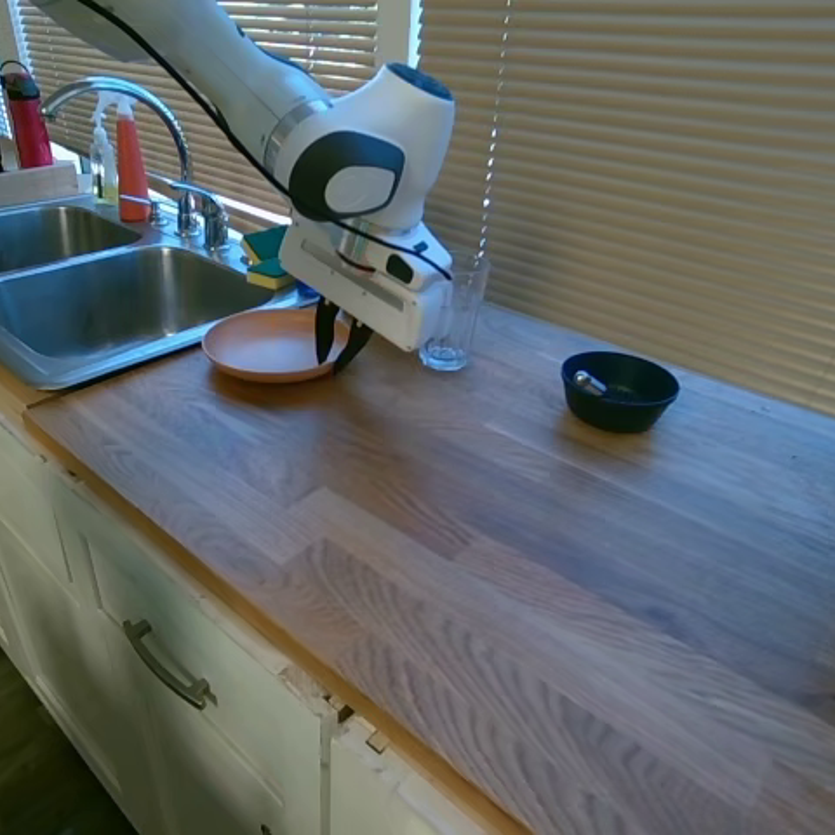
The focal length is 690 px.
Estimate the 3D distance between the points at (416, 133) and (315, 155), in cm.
10.1
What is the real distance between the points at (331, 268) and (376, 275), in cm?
6.0
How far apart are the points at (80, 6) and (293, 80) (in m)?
0.245
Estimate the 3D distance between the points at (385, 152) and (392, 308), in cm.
17.9
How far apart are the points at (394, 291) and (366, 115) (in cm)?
18.5
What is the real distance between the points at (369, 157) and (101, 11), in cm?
23.9
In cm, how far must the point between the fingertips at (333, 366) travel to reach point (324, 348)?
2.8
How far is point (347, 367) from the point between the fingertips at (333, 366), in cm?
3.0
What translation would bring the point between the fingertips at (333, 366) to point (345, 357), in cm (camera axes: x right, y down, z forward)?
1.4, -0.7, -3.6
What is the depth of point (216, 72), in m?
0.576
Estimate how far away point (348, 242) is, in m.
0.680
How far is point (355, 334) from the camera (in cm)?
77.3
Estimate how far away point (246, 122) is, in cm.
60.8
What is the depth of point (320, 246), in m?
0.741
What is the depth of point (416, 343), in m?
0.714
